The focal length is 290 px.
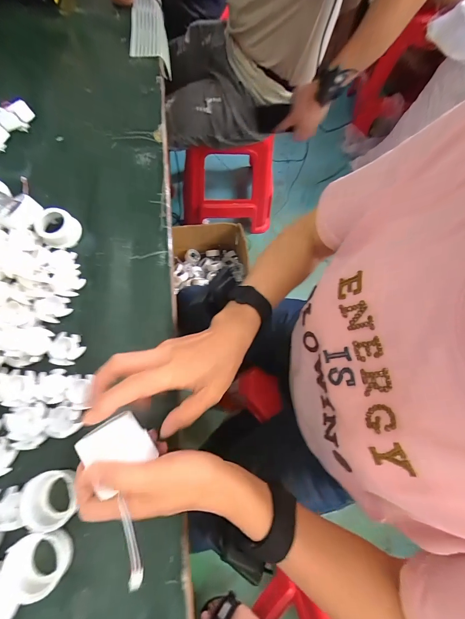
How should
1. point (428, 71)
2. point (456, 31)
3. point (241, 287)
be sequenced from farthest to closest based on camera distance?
point (428, 71) > point (456, 31) > point (241, 287)

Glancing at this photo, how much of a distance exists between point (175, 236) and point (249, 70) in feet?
1.738

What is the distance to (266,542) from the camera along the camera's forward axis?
0.237 metres

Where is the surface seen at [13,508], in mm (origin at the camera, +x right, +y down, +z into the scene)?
(-239, 218, 312)

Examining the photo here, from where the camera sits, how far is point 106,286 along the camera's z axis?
40.9cm

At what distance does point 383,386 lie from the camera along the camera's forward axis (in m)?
0.227

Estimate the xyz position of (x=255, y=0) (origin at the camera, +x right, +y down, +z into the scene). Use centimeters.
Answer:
(5.3, -71.4, 65.9)

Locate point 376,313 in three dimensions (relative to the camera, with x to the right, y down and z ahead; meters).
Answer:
(0.115, 0.003, 0.229)

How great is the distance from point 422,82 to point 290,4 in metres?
1.203

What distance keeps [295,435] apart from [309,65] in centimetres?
91.6

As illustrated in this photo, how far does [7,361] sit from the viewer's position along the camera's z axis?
35.8 centimetres

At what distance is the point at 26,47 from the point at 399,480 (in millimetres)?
941

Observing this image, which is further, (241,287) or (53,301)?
(53,301)

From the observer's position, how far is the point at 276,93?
77.2 centimetres

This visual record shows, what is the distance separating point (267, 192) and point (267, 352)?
2.886 feet

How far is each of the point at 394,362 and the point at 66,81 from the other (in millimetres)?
751

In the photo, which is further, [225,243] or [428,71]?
[428,71]

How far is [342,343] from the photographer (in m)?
0.257

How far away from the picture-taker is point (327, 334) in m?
0.270

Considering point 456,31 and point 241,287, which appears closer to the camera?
point 241,287

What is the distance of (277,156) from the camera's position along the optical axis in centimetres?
131.8

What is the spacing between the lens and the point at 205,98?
2.554ft

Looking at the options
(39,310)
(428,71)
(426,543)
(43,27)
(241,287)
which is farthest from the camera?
(428,71)
